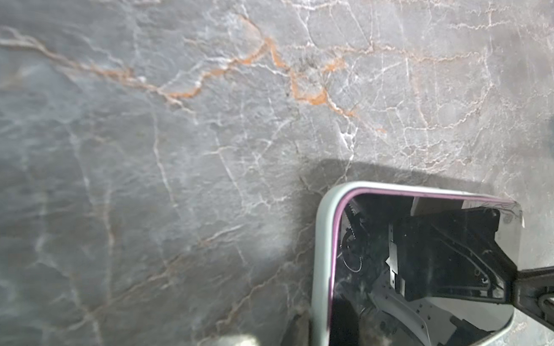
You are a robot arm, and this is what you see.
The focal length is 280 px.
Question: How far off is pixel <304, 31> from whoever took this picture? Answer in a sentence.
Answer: The depth at pixel <304, 31> is 0.108 m.

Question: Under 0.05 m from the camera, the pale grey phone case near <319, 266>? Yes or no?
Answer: no

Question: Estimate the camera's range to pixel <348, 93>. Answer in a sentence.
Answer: The camera's distance to pixel <348, 93> comes out to 0.116 m.

